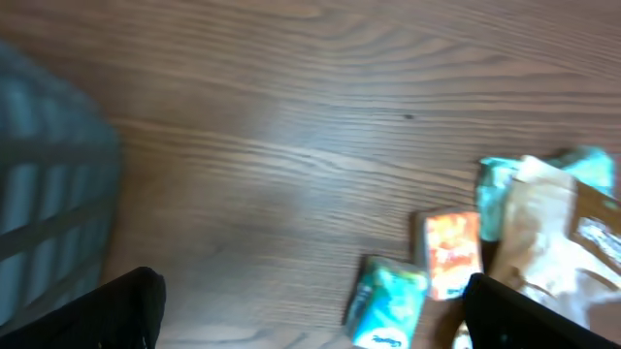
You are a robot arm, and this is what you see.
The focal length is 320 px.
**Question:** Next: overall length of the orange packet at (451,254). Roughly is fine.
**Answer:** Approx. 3 inches

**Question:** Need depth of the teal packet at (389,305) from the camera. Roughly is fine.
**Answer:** Approx. 10 inches

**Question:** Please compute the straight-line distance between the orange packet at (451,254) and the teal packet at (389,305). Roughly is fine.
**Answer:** Approx. 3 inches

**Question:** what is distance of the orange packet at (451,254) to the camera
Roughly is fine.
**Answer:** Approx. 11 inches

